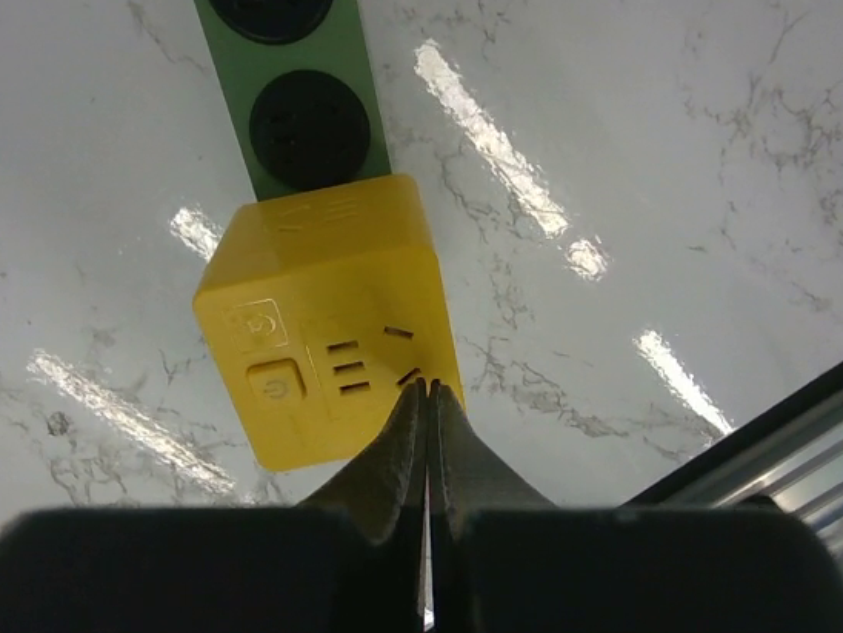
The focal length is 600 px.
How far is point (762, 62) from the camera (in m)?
0.222
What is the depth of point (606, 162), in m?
0.232
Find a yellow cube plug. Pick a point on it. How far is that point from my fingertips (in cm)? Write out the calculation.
Where the fingertips would meet: pixel (428, 396), depth ≈ 14.9 cm
Yellow cube plug: pixel (331, 327), depth ≈ 14.4 cm
Ahead = object depth - fingertip depth = 14.4 - 14.9 = -0.5 cm
Right of the fingertips ≈ -2.3 cm
Down from the fingertips ≈ -1.7 cm
Straight-line distance = sqrt(ahead^2 + right^2 + down^2) = sqrt((-0.5)^2 + (-2.3)^2 + (-1.7)^2) = 2.9 cm
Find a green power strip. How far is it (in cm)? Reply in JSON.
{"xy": [293, 80], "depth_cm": 17.9}
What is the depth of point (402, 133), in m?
0.219
